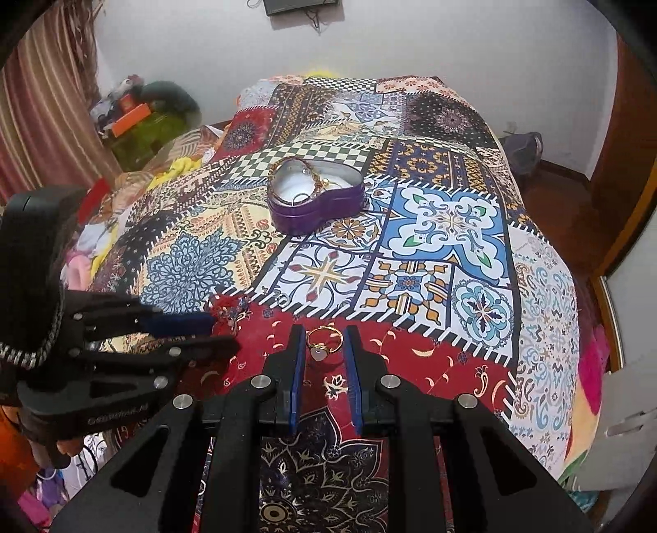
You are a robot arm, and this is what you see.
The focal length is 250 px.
- What's the range from the camera to the spot at pixel column 294, row 406, in inches?
= 2.8
- What's the range from the camera to the spot at pixel column 402, row 242, in inches?
= 8.7
- What's the range from the camera to the spot at pixel column 290, row 112, in inches?
= 23.7
- What's the range from the camera to the spot at pixel column 402, row 143, in inches?
= 13.4
- What's the range from the camera to the spot at pixel column 127, row 342, in inches?
= 7.3
- What's the range from the camera to the spot at pixel column 286, row 152, in inches?
= 13.6
- Camera-to-spot at pixel column 256, row 134 range, in inches?
= 23.9
- How far apart are the spot at pixel column 402, row 143 and the spot at pixel column 127, row 342 in real space, point to point, in inches?
= 17.3
